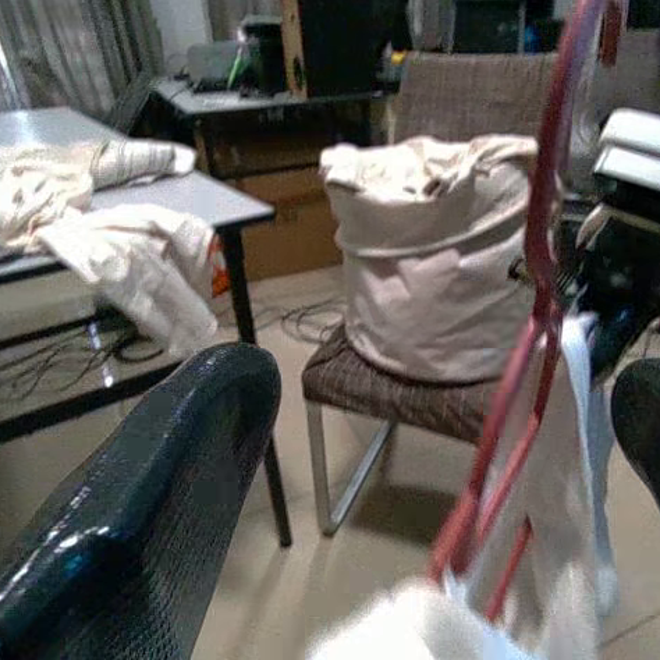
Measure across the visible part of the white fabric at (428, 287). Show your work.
Real size ≈ 42.4 cm
Opposite edges: (428, 138), (428, 380)
Size in pixels = 380 − 138 = 242 px
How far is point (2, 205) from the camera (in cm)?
68.9
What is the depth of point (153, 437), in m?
0.067
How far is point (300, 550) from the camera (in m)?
1.100
